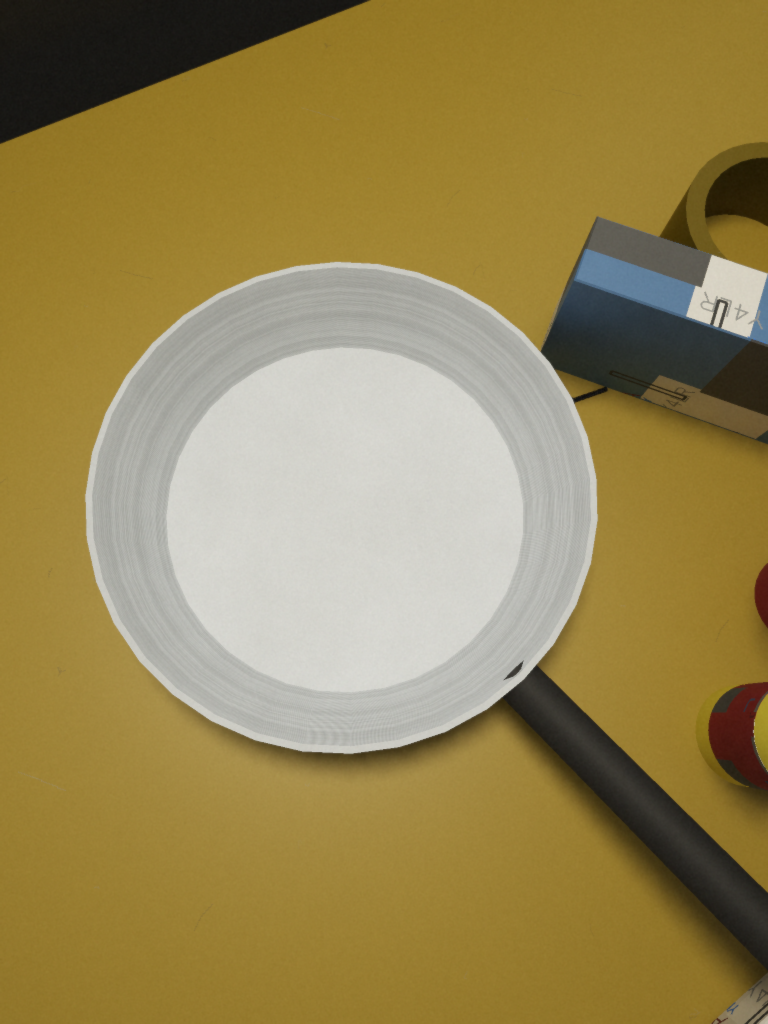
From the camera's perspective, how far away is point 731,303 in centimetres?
34.4

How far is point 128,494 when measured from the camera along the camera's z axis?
1.230 feet

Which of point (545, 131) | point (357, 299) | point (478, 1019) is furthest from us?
point (545, 131)

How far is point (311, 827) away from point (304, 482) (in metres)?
0.170

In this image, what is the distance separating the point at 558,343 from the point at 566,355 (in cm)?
1.1

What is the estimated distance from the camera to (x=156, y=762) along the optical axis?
368mm

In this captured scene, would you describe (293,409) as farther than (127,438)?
Yes

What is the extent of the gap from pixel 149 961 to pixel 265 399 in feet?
0.907

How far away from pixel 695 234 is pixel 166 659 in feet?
1.107

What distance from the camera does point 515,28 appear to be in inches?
19.22

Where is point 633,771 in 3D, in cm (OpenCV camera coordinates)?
(10.4, 10.9, 32.0)

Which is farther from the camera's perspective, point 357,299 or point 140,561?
point 357,299

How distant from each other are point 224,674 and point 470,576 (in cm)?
13.1

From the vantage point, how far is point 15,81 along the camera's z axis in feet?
1.589

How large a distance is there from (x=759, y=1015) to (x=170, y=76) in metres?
0.640

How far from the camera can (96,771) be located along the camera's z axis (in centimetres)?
36.6

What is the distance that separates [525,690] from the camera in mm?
336

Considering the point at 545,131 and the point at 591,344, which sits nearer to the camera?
the point at 591,344

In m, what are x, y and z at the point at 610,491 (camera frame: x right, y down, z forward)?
(0.121, -0.011, 0.408)

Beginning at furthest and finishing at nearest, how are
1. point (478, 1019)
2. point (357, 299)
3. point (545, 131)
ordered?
1. point (545, 131)
2. point (357, 299)
3. point (478, 1019)

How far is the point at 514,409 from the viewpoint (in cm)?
39.9

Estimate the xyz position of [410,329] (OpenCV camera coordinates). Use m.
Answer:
(0.014, -0.098, 0.409)

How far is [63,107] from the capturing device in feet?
1.695
